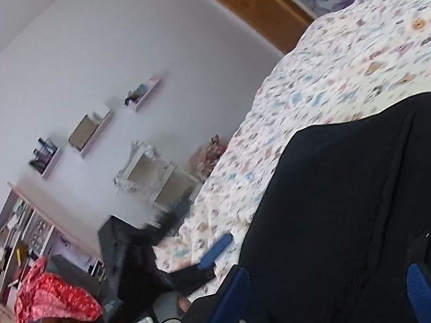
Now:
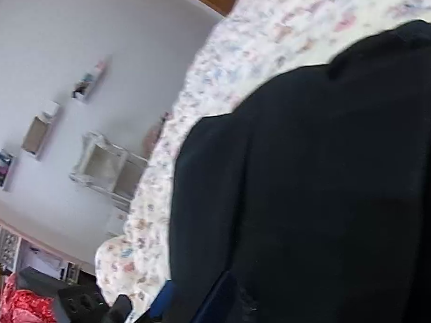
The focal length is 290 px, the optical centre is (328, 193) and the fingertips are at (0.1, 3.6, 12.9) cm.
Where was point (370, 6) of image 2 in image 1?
out of view
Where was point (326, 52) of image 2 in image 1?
[430, 85]
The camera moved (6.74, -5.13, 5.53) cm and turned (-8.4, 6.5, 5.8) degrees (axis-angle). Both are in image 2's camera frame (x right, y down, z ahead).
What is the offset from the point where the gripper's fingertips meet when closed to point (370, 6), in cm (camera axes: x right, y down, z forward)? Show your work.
In image 1: out of view, so can't triangulate
Depth ≈ 21.1 cm
Right of the camera ≈ 3.6 cm
Down from the camera ≈ -16.2 cm
Offset = (right, down, depth) − fingertips = (3.6, -16.2, 21.1) − (0.1, 3.6, 12.9) = (3.5, -19.8, 8.2) cm
Would closing now pinch that exact spot? no
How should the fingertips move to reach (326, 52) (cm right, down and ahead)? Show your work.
In image 1: (430, 85)
Lens distortion: too large to triangulate
Depth ≈ 23.5 cm
Right of the camera ≈ -0.2 cm
Down from the camera ≈ -12.5 cm
Offset = (right, down, depth) − fingertips = (-0.2, -12.5, 23.5) − (0.1, 3.6, 12.9) = (-0.3, -16.1, 10.6) cm
Would closing now pinch that exact spot? no
